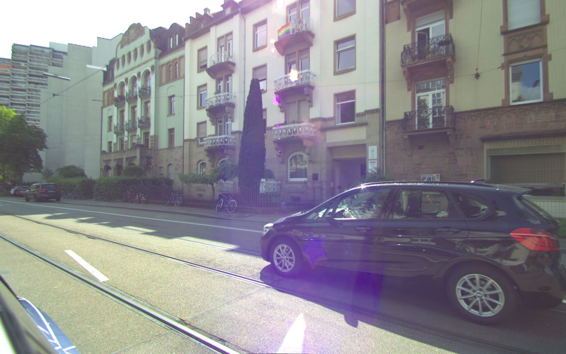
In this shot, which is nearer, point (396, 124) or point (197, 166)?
point (396, 124)

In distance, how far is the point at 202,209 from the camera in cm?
1771

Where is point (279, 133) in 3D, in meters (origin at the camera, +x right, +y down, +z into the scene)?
(0.06, -2.87, 20.36)

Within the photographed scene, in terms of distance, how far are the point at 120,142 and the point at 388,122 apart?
33.9m

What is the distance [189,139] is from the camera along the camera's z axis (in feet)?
94.7

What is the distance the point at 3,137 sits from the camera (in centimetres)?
4597

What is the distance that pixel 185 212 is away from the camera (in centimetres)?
1626

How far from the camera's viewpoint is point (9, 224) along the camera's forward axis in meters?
11.2

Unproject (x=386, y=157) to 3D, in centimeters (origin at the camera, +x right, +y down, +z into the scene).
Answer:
(633, -104, 1719)

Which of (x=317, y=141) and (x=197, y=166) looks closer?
(x=317, y=141)

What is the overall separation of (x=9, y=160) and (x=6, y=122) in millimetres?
16638

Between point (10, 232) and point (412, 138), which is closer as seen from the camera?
point (10, 232)

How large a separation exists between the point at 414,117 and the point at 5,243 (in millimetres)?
17508

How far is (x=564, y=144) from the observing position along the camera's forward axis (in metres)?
12.9

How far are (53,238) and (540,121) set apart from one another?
1901 cm

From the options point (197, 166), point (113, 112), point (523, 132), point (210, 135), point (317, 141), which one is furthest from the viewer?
point (113, 112)

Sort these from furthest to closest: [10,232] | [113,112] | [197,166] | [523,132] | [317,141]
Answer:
[113,112]
[197,166]
[317,141]
[523,132]
[10,232]

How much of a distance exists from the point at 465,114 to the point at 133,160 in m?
30.1

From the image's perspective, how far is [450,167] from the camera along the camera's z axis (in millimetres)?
15211

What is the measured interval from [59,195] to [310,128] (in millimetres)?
24536

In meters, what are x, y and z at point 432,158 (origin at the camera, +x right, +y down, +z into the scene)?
(8.23, -0.92, 15.75)

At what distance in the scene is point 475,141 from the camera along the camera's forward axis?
14.6 m

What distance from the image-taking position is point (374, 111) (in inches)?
687
